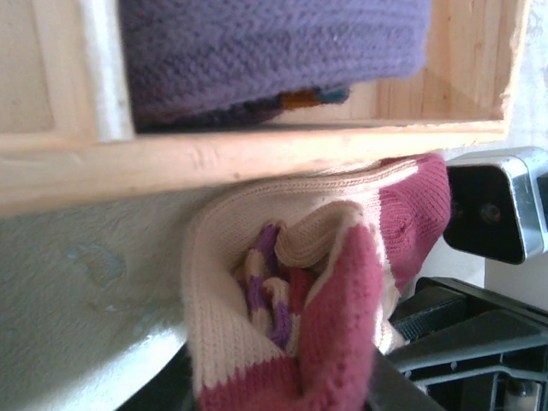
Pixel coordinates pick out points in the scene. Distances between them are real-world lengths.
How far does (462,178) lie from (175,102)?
0.13 meters

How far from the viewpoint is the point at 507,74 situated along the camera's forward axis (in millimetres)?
95

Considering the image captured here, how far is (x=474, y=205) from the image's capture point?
136mm

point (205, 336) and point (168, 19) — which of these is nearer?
point (168, 19)

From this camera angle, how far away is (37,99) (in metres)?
0.07

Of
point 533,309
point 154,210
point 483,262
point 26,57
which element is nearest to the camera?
point 26,57

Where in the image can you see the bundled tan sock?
(325, 258)

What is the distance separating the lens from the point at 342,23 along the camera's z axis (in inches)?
1.77

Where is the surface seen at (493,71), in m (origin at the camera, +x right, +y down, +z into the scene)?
(0.066, -0.039, 0.098)

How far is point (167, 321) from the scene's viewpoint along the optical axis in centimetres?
9.8

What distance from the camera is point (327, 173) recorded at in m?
0.10

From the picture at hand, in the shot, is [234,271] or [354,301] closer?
[354,301]

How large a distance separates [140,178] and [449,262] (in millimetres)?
218

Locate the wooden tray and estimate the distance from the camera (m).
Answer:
(258, 157), 0.046 m

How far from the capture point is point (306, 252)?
0.09 meters

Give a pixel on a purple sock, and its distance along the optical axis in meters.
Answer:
(274, 51), 0.043 meters

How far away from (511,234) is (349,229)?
0.09m

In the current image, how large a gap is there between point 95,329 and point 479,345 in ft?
0.39

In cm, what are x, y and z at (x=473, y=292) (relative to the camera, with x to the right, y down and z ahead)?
(8.9, 3.9, 14.5)

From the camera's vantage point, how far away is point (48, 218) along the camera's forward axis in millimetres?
75
